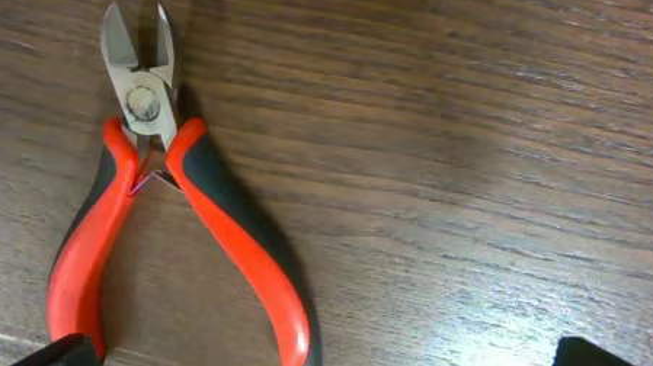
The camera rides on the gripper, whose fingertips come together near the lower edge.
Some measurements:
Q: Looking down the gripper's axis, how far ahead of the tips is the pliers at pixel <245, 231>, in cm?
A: about 3.4 cm
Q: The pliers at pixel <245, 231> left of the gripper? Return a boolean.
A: true
